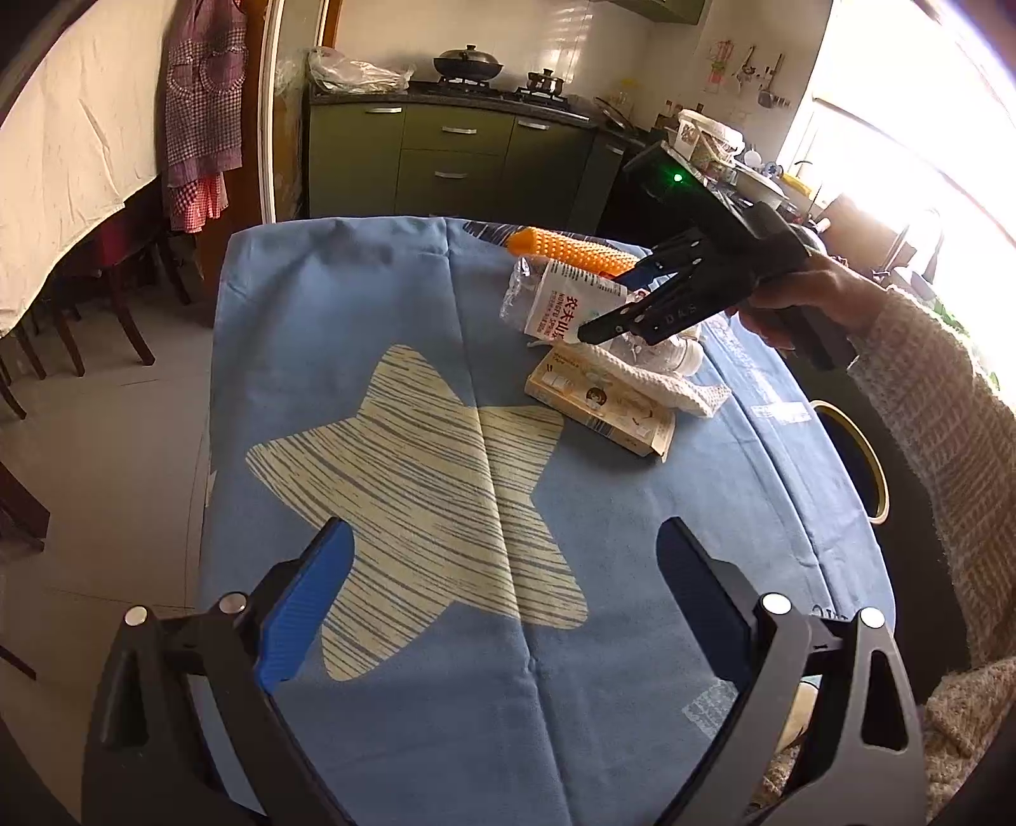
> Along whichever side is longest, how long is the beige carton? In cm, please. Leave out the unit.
11.5
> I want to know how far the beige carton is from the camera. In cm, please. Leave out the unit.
28.2
